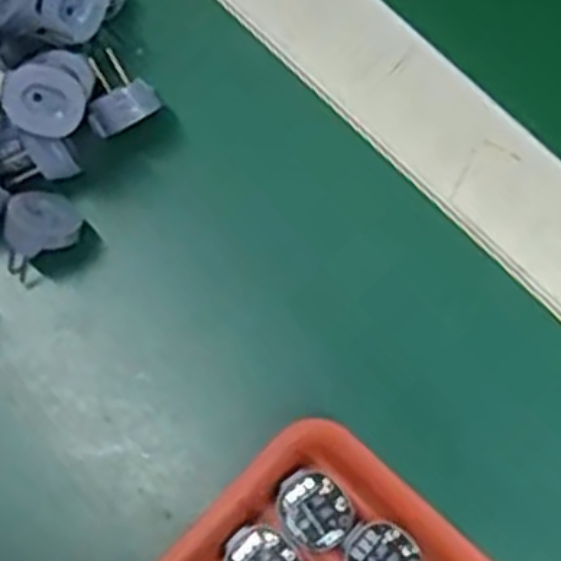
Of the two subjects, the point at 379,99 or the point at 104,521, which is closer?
the point at 104,521

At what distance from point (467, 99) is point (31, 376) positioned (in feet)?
0.69

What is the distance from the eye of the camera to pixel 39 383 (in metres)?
0.37

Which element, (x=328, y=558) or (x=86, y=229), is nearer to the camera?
(x=328, y=558)

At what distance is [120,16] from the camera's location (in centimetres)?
41.9

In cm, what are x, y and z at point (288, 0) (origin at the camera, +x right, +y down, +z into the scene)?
(0.4, -12.2, 42.2)

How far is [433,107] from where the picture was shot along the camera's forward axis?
0.40 metres

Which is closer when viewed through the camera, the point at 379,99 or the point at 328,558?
the point at 328,558

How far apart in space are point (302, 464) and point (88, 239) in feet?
0.40

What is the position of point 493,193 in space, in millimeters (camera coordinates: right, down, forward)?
(88, -36, 391)

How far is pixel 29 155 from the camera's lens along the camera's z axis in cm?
37.7

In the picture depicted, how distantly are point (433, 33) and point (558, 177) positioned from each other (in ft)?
2.27

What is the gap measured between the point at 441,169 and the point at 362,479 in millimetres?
134

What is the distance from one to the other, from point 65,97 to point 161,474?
0.470 ft

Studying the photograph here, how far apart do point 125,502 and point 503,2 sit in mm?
807

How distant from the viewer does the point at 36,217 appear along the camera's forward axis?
14.83 inches

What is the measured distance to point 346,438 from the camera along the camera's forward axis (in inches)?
13.63

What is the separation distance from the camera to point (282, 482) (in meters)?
0.35

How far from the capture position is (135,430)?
1.200 ft

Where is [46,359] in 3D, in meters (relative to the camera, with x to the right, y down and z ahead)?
(-0.090, 0.031, 0.377)

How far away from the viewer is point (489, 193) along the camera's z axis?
0.39 m
